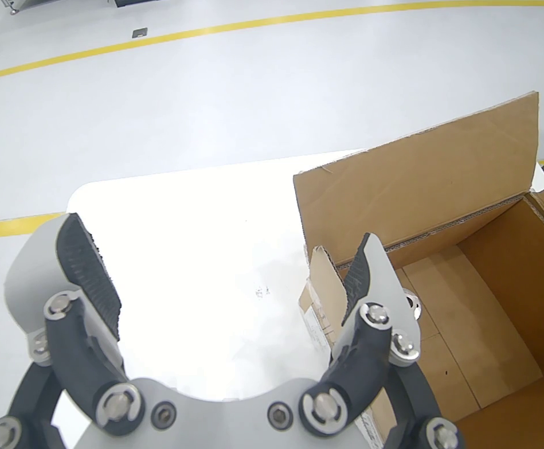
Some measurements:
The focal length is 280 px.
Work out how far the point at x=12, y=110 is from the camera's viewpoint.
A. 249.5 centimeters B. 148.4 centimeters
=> B
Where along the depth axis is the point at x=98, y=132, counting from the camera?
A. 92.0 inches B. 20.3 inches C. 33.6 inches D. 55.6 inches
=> D
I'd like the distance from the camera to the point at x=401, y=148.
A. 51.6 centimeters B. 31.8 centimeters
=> B
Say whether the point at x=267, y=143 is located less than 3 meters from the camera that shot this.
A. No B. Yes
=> B
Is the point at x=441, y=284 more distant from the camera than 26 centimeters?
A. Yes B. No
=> A
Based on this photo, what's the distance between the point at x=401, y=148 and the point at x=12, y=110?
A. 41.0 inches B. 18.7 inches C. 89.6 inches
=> C
